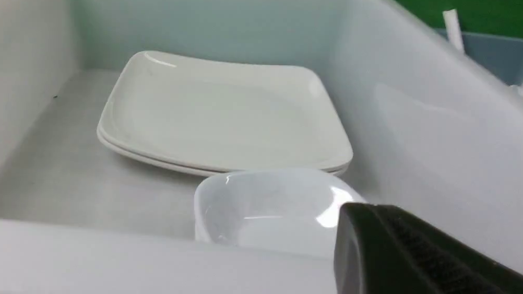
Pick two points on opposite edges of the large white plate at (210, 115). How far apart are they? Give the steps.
True size ~ 23.8 cm
Edges: (107, 103), (342, 128)
Size in the image = sqrt((342 - 107)**2 + (128 - 103)**2) = 236 px
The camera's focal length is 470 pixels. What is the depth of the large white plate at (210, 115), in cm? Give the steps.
Depth = focal length * true size / size in the image = 470 * 23.8 / 236 = 47.4 cm
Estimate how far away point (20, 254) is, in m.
0.136
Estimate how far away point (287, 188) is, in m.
0.358
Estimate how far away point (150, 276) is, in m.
0.137
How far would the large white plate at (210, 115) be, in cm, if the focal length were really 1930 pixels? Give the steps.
Depth = focal length * true size / size in the image = 1930 * 23.8 / 236 = 194.6 cm
